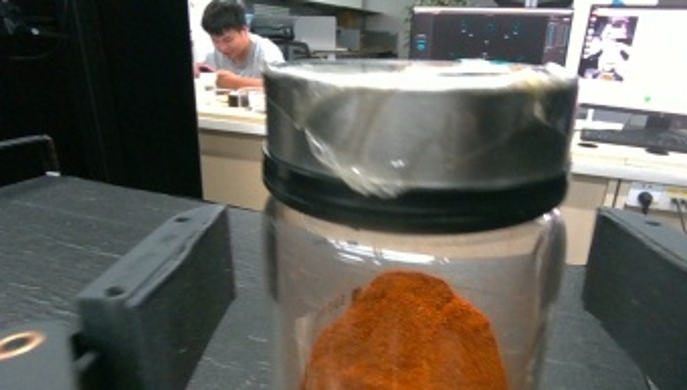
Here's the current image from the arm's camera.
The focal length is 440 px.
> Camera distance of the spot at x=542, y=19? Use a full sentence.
The camera is separated from the spot at x=542, y=19 by 1.62 metres.
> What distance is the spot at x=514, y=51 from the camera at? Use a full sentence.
The spot at x=514, y=51 is at a depth of 1.67 metres.
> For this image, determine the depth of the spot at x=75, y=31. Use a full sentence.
The spot at x=75, y=31 lies at roughly 1.27 metres from the camera.
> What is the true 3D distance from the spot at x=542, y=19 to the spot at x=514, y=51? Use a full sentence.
The Euclidean distance from the spot at x=542, y=19 to the spot at x=514, y=51 measures 0.15 metres.
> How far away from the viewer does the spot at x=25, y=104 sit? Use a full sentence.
The spot at x=25, y=104 has a depth from the camera of 1.31 metres.
